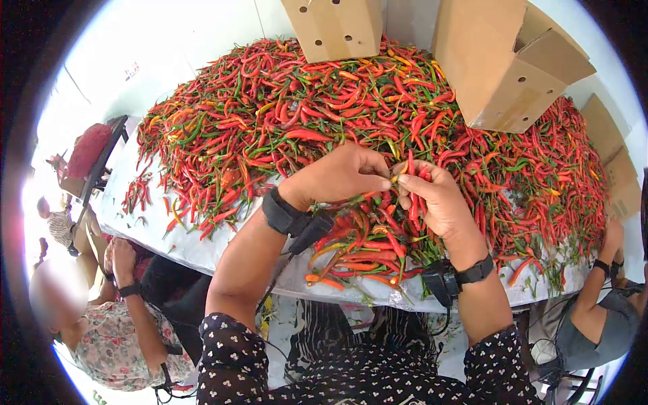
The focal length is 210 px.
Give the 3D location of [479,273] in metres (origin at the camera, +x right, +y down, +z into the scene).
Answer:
(0.184, 0.080, 0.227)

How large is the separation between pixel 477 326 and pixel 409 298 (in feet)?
0.39

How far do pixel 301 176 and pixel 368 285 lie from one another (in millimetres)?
181

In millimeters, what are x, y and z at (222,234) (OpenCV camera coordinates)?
(-219, 37, 332)

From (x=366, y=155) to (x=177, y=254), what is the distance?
1.330ft

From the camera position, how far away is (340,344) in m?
0.41

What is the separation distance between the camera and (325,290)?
290 mm

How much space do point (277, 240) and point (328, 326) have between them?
31.3 centimetres

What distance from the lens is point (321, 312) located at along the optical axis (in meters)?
0.49

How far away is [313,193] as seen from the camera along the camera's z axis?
0.24m

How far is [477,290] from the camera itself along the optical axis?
223 millimetres

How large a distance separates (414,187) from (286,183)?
0.15 m

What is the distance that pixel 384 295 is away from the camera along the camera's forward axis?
285 millimetres

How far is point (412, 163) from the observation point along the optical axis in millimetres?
255

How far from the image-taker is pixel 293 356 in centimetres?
39.9

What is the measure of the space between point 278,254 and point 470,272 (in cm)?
26.5

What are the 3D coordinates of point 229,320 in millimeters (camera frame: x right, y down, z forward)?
(-138, 129, 200)

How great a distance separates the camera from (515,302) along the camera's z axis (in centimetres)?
26.8
